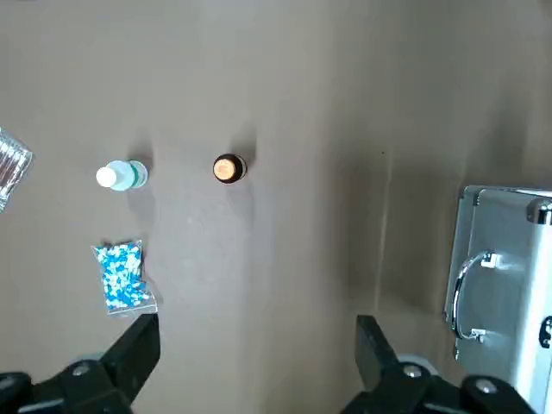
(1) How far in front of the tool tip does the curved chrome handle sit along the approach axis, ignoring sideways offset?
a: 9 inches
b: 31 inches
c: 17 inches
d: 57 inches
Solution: a
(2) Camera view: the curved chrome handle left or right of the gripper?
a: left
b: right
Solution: b
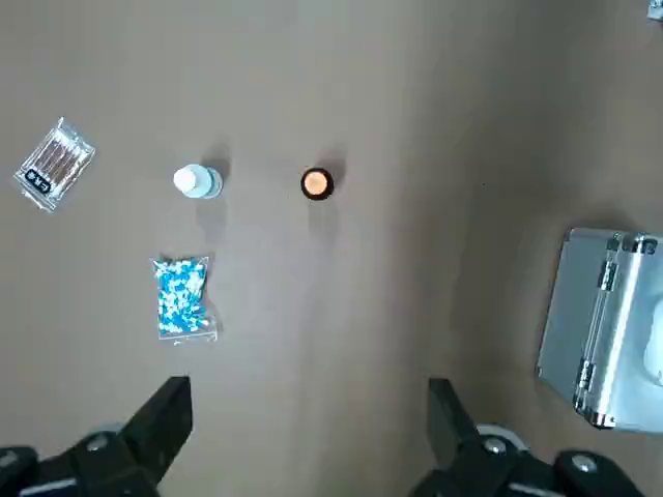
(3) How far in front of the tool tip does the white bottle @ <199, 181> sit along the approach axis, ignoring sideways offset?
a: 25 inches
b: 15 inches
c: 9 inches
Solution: b
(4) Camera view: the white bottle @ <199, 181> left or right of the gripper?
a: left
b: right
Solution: a
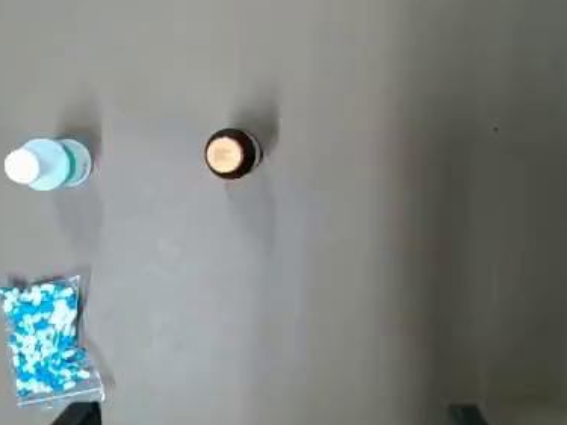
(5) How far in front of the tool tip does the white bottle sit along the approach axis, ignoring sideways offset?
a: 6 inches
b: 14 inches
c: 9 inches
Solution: b
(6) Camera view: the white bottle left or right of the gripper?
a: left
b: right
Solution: a
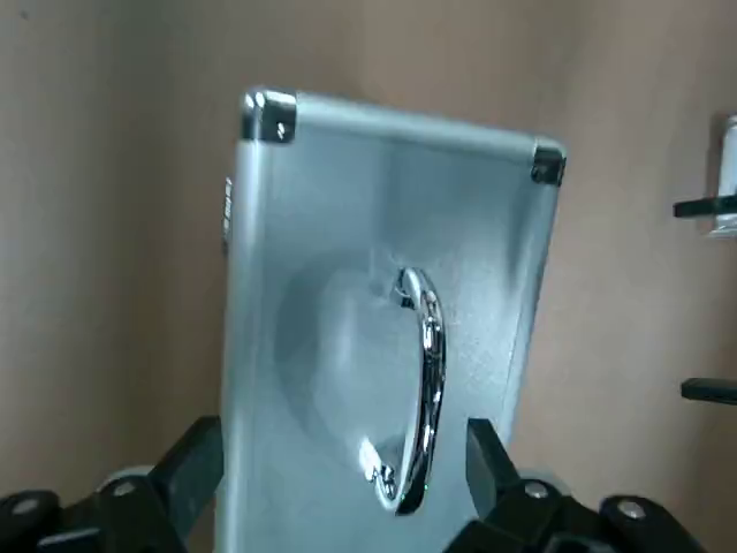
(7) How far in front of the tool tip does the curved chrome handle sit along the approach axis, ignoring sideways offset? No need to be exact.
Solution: 1 inch
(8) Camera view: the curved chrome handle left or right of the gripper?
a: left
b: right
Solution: b
